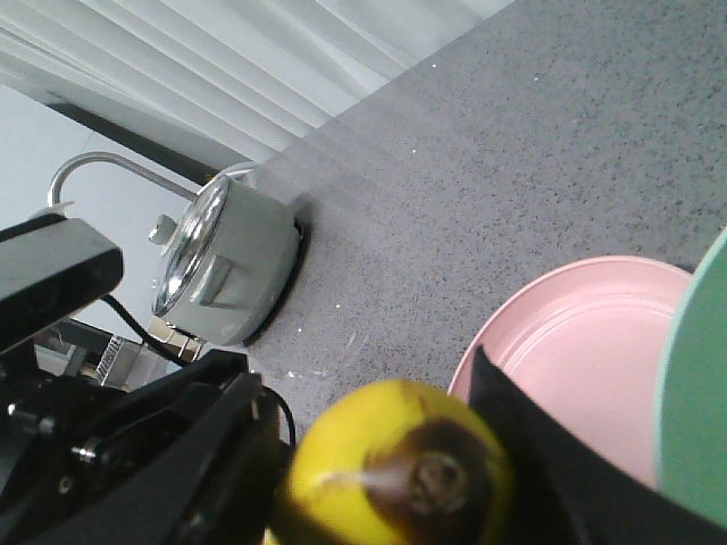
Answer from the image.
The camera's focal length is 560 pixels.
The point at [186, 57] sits 102.7 cm from the camera.
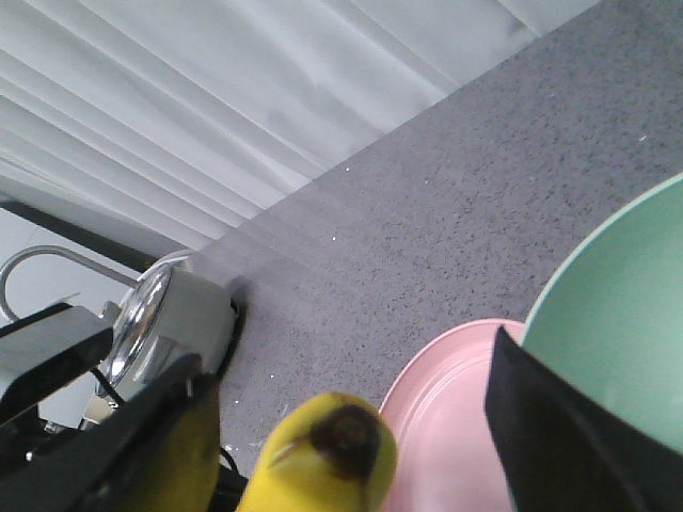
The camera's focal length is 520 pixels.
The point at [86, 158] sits 113.9 cm from the camera.
